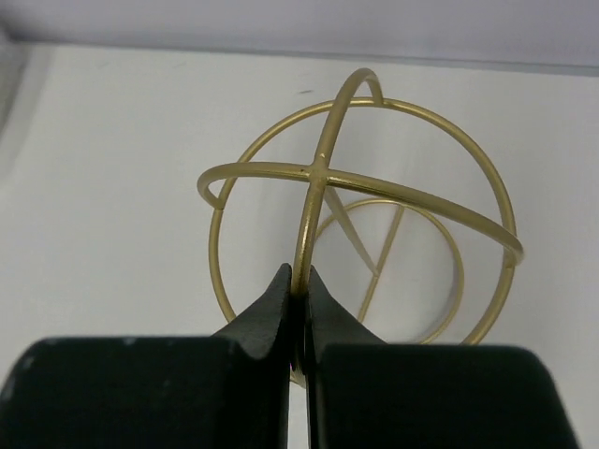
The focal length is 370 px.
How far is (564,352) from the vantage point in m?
0.299

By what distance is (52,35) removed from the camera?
48.9 centimetres

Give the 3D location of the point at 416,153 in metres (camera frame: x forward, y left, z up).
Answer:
(0.362, -0.111, 0.072)

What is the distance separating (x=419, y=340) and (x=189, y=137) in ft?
1.059

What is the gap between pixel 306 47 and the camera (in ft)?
1.351

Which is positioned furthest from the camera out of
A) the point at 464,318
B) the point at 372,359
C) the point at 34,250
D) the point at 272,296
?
the point at 34,250

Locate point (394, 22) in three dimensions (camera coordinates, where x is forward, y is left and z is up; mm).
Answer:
(355, -89, 200)

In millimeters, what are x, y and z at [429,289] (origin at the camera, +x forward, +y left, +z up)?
(331, -113, -57)

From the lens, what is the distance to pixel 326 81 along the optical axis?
15.73 inches

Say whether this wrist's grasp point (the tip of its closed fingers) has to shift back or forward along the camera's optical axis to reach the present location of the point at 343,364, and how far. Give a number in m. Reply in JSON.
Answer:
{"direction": "back", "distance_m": 0.114}

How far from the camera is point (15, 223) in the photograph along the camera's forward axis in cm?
43.8

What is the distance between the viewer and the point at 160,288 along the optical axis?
0.382 metres

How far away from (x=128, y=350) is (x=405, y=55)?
0.425 metres

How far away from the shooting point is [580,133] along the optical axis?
336mm

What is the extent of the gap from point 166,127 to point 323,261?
0.805 feet

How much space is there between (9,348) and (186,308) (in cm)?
21.4

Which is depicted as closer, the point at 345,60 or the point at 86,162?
the point at 345,60

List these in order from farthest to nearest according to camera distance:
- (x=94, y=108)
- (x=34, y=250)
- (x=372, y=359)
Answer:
(x=94, y=108), (x=34, y=250), (x=372, y=359)

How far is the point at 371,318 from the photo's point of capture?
1.098 ft

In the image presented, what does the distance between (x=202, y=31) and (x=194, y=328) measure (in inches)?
13.18

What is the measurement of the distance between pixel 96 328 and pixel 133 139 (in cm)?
21.8

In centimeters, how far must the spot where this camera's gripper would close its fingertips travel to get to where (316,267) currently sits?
20.7

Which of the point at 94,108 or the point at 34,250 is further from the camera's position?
the point at 94,108

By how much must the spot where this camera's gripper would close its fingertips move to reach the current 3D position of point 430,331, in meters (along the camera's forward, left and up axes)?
(0.173, -0.113, -0.076)

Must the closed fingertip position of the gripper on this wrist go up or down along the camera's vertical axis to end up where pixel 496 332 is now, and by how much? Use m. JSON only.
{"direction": "down", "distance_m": 0.074}

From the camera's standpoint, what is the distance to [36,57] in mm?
495

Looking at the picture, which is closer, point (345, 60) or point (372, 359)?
point (372, 359)
